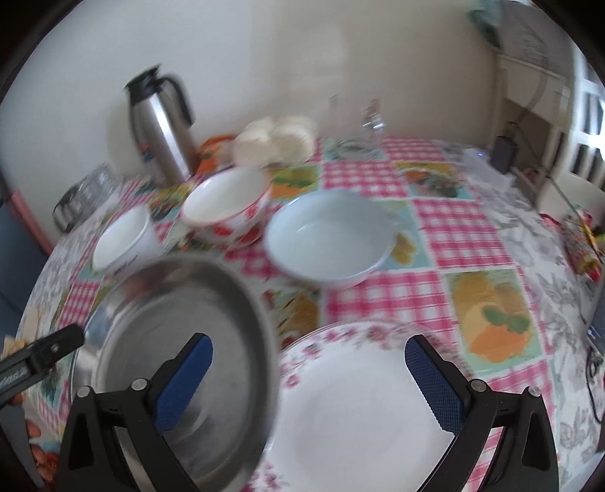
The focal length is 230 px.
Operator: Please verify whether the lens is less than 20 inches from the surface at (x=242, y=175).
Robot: Yes
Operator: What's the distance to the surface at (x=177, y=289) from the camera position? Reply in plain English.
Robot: 8.1 inches, roughly.
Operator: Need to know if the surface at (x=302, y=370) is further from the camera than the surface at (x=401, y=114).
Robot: No
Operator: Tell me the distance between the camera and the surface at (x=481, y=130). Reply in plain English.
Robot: 16.2 inches.
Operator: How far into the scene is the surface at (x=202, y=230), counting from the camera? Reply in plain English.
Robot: Around 9.1 inches.
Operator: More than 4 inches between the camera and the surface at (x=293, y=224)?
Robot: Yes
